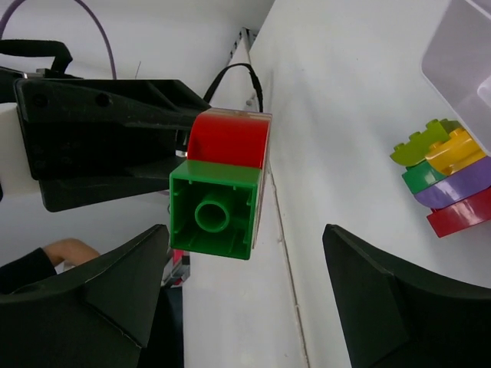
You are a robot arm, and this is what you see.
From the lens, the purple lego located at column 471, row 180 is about 0.208 m away.
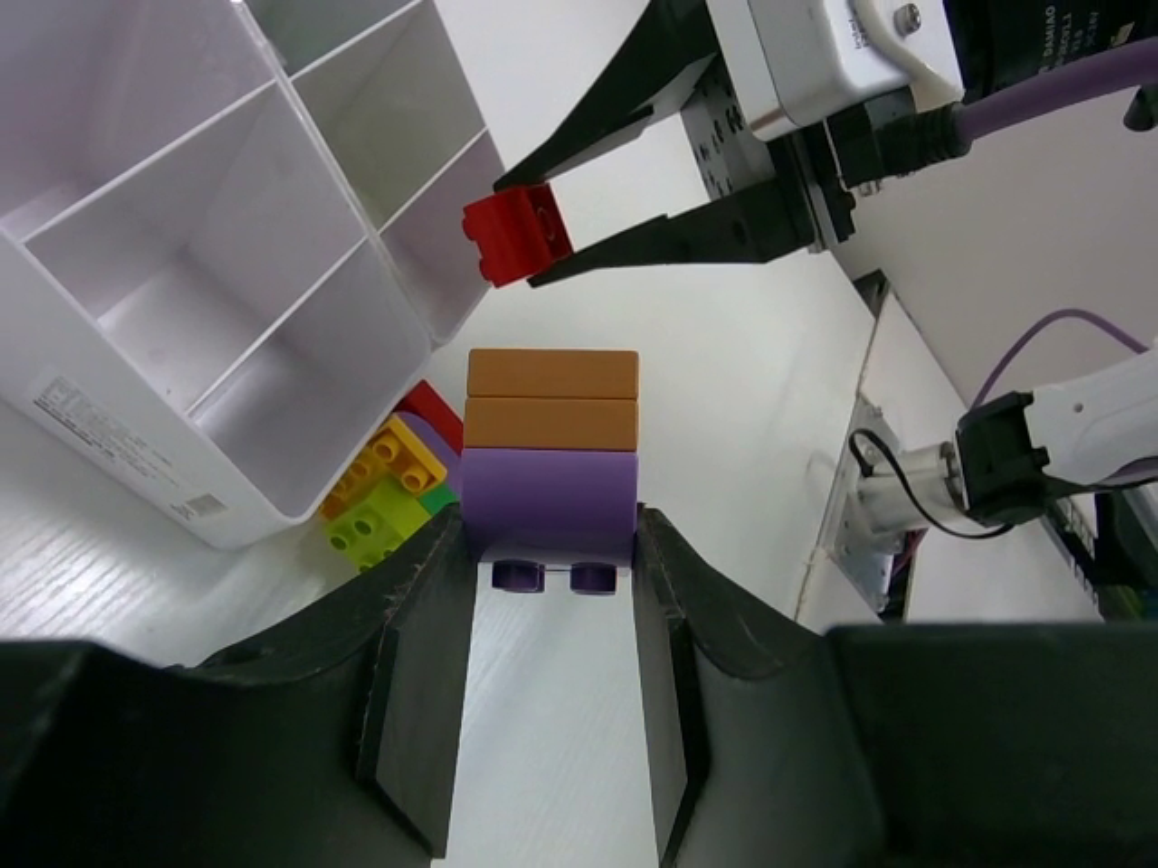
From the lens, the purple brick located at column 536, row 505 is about 0.128 m away.
